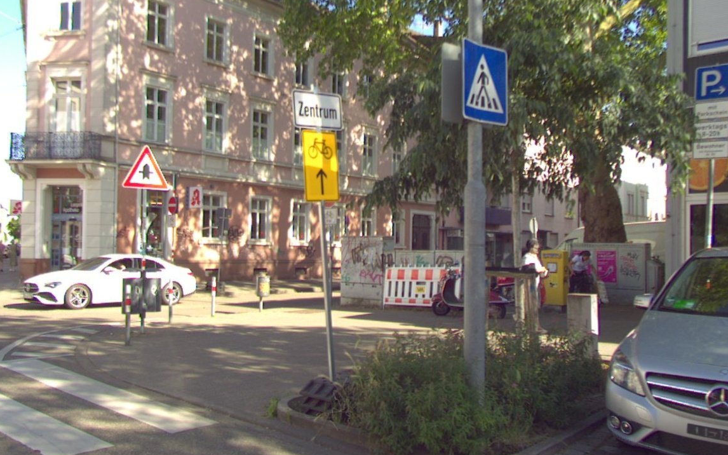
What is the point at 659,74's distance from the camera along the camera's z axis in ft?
25.8

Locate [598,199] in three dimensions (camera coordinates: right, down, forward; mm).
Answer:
(3018, -344, 8437)

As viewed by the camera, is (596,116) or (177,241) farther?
(177,241)

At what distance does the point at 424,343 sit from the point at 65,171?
52.9 feet

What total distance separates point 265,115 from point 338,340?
18.4 m

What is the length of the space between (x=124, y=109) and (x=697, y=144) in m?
19.5

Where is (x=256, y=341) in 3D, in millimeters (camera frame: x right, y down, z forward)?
(-1865, 1919, 10867)

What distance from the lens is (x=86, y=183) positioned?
21.7 meters

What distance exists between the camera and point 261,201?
27.5m

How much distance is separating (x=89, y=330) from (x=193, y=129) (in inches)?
536

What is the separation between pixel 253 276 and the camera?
2696 centimetres

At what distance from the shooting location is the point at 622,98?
712 centimetres

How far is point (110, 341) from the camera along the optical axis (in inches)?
424

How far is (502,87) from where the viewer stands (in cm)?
511

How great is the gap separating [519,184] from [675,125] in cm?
183

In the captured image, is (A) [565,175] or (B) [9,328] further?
(B) [9,328]

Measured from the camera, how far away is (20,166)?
21227 millimetres

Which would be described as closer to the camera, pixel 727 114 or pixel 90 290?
pixel 727 114

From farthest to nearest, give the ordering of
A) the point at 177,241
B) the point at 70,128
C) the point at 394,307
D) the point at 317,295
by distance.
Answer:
the point at 317,295, the point at 177,241, the point at 70,128, the point at 394,307

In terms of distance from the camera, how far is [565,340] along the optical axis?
19.7ft

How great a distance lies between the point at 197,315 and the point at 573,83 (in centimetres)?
1211

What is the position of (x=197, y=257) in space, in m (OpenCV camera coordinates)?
(-6.63, 1.14, 24.85)

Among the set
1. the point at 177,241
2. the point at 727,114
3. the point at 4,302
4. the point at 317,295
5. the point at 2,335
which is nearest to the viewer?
the point at 727,114
